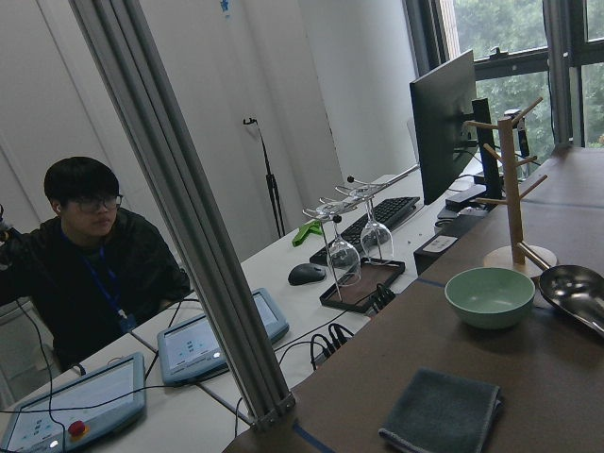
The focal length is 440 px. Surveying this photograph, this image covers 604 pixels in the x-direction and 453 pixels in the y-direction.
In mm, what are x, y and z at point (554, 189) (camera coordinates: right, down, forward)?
(631, -100, 1097)

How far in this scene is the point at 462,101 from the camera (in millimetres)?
1295

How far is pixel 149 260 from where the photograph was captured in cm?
149.8

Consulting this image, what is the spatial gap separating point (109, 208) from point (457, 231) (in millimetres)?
1016

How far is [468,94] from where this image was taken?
1.33 metres

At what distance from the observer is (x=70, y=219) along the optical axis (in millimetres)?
1326

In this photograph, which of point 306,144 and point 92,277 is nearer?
point 92,277

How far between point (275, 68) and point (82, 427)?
216.3cm

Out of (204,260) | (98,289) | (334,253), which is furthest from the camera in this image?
(98,289)

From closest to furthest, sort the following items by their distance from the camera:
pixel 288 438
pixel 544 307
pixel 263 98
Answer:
pixel 288 438 < pixel 544 307 < pixel 263 98

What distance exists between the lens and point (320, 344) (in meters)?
0.85

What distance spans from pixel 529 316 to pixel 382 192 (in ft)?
3.37

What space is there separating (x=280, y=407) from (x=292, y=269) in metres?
0.68

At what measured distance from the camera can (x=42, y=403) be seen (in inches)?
38.77

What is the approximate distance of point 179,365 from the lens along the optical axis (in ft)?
3.18

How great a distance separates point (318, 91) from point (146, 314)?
1.53 m

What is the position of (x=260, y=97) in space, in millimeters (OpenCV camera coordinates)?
(-248, -784, 2619)

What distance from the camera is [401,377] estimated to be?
657 millimetres

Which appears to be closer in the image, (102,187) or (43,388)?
(43,388)

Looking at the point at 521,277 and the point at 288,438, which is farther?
the point at 521,277

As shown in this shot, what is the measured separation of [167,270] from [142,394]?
667 mm

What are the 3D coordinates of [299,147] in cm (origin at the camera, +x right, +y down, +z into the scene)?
(-1.7, -50.2, 270.7)

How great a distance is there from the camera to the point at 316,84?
7.898ft
